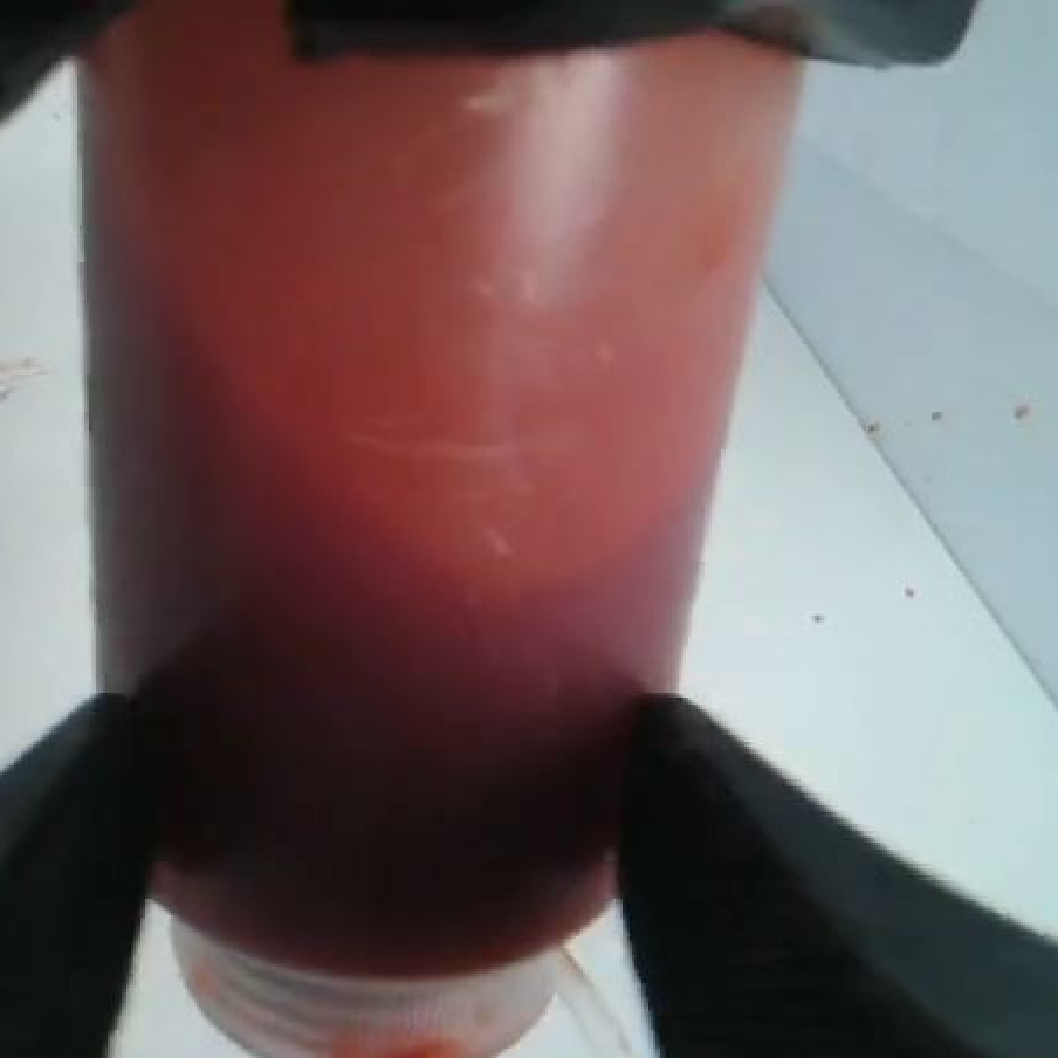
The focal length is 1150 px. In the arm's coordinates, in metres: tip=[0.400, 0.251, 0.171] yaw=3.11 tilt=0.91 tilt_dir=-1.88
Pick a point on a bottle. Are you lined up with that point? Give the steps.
Bottle: at (394, 422)
Where the gripper would land if lowered vertically: (382, 839)
Gap right in the image ~ -0.017 m
Gap up in the image ~ 0.021 m
Image right, in the arm's axes = (cos(yaw), sin(yaw)) = (cos(3.11), sin(3.11)) = (-1.000, 0.032)
Image up, in the arm's axes = (-sin(yaw), cos(yaw)) = (-0.032, -1.000)
Move = gap right * image right + gap up * image up = -0.017 * (-1.000, 0.032) + 0.021 * (-0.032, -1.000) = (0.016, -0.022) m
New position = tip + move = (0.400, 0.251) + (0.016, -0.022) = (0.416, 0.229) m
Length of the move = sqrt(0.016**2 + (-0.022)**2) = 0.027 m
Lined up (within 0.02 m)? 0.027 >= 0.02, so no
